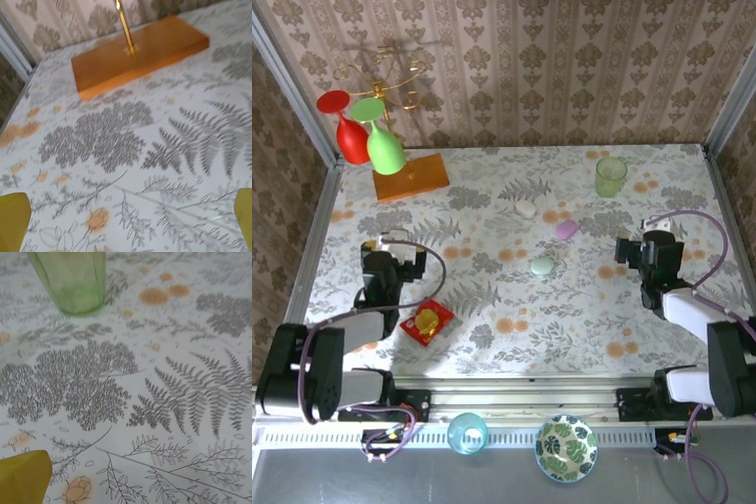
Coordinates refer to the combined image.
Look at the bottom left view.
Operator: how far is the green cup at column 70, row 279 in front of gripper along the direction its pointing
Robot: 6.6 in
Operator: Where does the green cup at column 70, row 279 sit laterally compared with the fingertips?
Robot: 3.3 in to the left
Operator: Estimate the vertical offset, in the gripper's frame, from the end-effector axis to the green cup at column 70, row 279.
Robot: 3.0 in up
